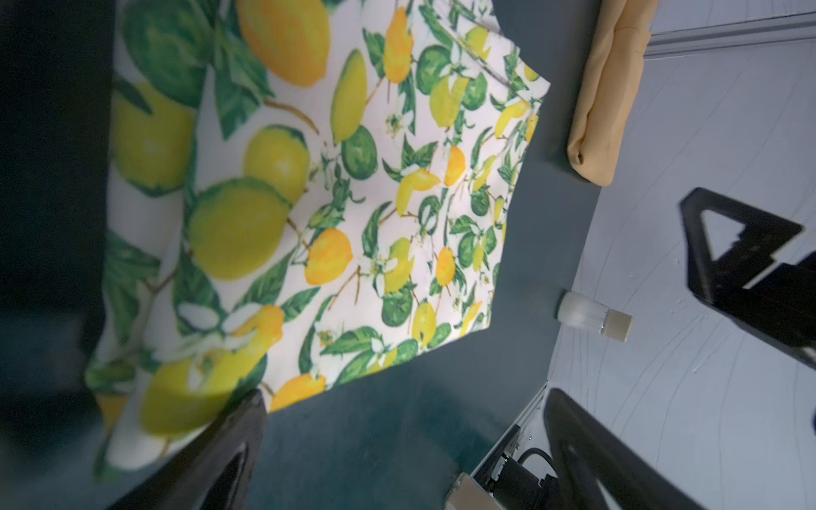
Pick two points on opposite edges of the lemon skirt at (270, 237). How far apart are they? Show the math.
Real size ≈ 20.4 cm
Opposite edges: (106, 237), (504, 237)
Size in pixels = 504 − 106 = 398 px
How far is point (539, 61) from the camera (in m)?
0.24
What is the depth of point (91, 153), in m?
0.07
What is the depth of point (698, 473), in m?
0.52
